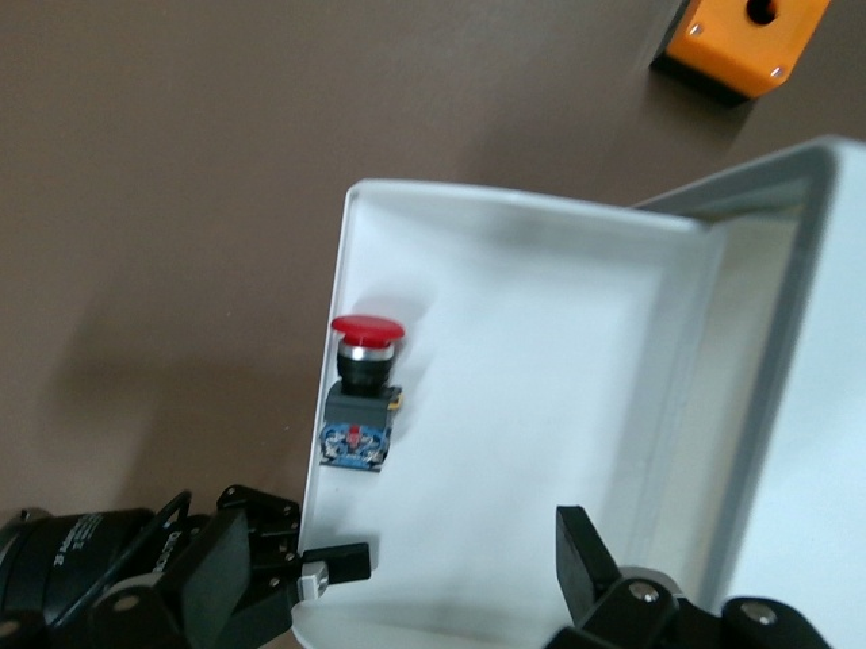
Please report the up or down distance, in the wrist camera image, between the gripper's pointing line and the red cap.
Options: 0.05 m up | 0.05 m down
0.05 m up
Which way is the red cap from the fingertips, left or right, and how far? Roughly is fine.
0.02 m left
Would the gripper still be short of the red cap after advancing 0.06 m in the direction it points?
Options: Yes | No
Yes
